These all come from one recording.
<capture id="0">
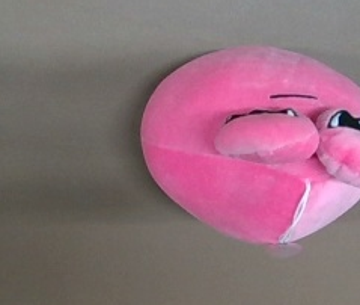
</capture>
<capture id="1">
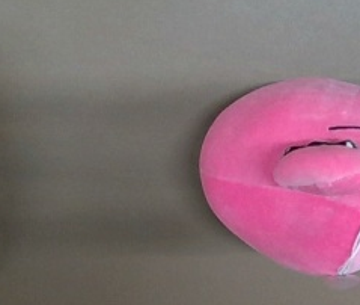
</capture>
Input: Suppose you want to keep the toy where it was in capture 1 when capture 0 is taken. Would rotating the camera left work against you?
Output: no
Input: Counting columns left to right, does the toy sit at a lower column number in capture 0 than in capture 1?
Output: yes
